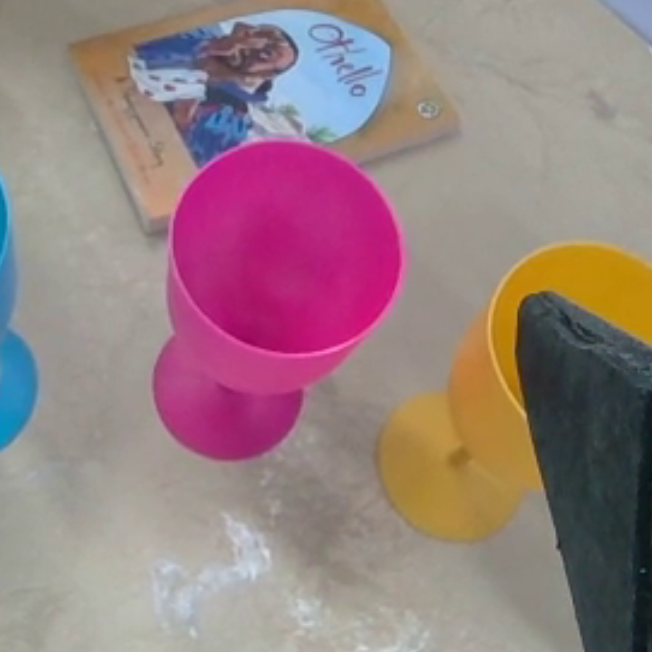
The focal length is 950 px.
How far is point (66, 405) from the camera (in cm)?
45.6
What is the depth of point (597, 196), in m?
0.560
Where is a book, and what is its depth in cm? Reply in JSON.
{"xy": [311, 61], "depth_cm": 56.6}
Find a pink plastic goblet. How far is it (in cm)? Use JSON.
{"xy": [282, 234], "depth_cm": 38.4}
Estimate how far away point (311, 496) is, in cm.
45.2
